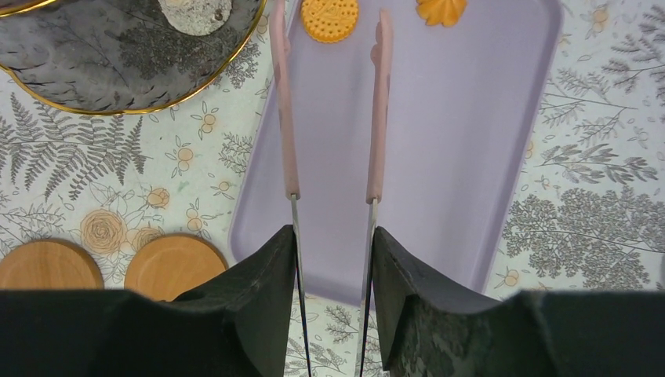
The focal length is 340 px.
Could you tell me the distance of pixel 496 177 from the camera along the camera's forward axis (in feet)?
0.968

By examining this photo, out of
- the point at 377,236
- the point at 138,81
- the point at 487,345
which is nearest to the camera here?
the point at 487,345

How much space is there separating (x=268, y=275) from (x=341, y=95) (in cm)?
22.9

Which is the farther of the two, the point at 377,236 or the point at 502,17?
the point at 502,17

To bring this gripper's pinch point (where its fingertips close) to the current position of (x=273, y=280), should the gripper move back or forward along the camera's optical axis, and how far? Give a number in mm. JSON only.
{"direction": "back", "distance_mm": 57}

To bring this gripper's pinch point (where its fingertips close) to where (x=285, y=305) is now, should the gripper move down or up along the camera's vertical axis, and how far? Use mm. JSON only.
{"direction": "down", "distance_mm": 19}

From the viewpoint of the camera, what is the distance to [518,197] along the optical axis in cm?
29.9

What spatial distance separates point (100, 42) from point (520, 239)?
40.2 cm

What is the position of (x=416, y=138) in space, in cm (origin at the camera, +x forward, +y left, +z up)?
(29.4, -7.0, 4.6)

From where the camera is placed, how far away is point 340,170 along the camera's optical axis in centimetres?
29.3

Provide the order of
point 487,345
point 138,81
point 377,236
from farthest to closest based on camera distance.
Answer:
1. point 138,81
2. point 377,236
3. point 487,345

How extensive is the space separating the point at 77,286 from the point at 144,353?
1.063 ft

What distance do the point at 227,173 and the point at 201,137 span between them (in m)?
0.038

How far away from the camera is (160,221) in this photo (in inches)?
11.50

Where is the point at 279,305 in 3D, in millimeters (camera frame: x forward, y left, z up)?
(101, 17, -34)

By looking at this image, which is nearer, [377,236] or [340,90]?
[377,236]

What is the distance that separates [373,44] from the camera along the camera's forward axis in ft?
0.957

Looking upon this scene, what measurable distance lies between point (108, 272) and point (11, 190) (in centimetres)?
10.8

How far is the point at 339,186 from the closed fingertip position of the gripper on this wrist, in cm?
14.6

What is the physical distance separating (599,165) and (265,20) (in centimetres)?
32.1

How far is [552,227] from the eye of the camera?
300 millimetres

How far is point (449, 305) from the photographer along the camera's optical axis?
6.4cm

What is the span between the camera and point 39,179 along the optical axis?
28.9 cm

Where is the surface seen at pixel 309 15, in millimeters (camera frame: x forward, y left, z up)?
(280, 22, 146)

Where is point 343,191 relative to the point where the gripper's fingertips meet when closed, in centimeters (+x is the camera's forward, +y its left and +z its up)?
(14.4, -0.8, 1.9)

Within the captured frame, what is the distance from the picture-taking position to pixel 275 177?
0.956ft

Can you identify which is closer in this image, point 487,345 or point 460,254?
point 487,345
